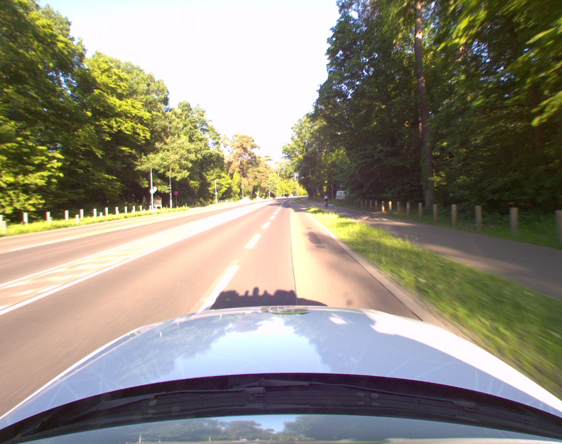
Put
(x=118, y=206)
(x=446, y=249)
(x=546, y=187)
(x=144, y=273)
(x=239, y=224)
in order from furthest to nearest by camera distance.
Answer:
1. (x=118, y=206)
2. (x=239, y=224)
3. (x=546, y=187)
4. (x=446, y=249)
5. (x=144, y=273)

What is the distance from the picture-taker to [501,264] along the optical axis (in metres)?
6.03

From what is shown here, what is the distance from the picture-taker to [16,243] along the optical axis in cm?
1038

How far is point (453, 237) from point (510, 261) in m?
3.36

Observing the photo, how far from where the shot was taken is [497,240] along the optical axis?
28.4ft

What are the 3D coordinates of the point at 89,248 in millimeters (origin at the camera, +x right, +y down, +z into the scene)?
(-5992, 795, 9254)

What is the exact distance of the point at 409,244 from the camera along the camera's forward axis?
837 cm

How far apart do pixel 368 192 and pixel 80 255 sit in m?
30.5

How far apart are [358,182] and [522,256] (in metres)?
25.0

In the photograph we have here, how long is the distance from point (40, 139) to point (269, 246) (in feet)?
71.5

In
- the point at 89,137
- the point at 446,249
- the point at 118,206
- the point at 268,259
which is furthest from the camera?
the point at 118,206

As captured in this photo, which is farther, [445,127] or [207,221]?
[207,221]

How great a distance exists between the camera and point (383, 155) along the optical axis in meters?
21.3

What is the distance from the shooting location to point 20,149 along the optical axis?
18057 millimetres

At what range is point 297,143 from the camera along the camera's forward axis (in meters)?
71.3

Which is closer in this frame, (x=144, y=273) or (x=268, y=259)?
(x=144, y=273)

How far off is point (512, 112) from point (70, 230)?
2141 centimetres

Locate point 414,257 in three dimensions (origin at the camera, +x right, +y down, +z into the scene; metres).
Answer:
(3.08, 0.80, 6.88)

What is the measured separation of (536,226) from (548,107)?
170 inches

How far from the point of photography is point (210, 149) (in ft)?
197

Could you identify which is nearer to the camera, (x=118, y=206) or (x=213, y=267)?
(x=213, y=267)

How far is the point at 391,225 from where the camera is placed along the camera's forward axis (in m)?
13.7

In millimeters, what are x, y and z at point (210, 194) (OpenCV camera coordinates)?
(-15767, -6025, 64975)
